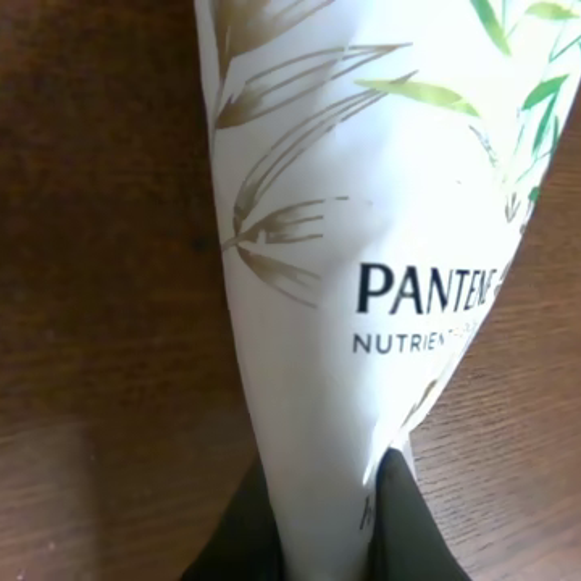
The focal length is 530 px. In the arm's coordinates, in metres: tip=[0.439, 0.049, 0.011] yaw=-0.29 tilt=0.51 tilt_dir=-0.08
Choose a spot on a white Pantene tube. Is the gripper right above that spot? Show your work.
White Pantene tube: at (363, 242)
Where the gripper would land: (272, 422)
Gap right in the picture ≈ -0.002 m
Gap up in the picture ≈ 0.048 m
Picture right, in the arm's axes = (cos(yaw), sin(yaw)) = (cos(-0.29), sin(-0.29)) = (0.958, -0.286)
Picture up, in the arm's axes = (-sin(yaw), cos(yaw)) = (0.286, 0.958)
Move = gap right × picture right + gap up × picture up = -0.002 × (0.958, -0.286) + 0.048 × (0.286, 0.958) = (0.012, 0.047) m
Target = tip + move = (0.439, 0.049) + (0.012, 0.047) = (0.451, 0.096) m
Length of the move = √(0.012² + 0.047²) = 0.049 m
Lined up (within 0.02 m)? 0.049 ≥ 0.02, so no
